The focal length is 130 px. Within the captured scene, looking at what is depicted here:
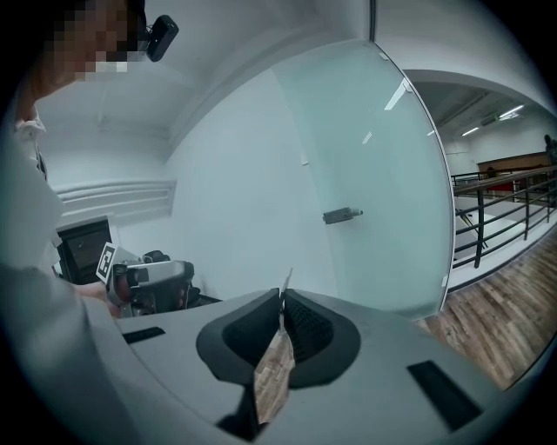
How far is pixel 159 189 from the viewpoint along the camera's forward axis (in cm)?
169.9

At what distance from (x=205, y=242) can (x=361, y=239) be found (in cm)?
150.5

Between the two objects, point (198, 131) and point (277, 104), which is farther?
point (198, 131)

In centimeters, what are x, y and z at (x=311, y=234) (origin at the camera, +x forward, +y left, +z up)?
(84.9, -20.3, -7.4)

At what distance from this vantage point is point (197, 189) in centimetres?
134.1

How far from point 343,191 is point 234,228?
0.92 metres

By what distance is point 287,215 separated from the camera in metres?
0.91

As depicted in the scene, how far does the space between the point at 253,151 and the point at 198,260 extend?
4.829ft

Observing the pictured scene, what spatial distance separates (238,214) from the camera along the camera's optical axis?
110.4 centimetres

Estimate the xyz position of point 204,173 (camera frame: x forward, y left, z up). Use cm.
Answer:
(124.6, 80.4, 53.2)

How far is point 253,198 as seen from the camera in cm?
101.3

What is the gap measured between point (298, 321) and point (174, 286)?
184mm

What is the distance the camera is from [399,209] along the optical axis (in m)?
0.59

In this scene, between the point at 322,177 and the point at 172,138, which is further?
the point at 172,138

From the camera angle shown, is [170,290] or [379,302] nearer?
[170,290]

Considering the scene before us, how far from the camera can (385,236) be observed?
642 millimetres

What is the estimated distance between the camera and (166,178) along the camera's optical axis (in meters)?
1.73
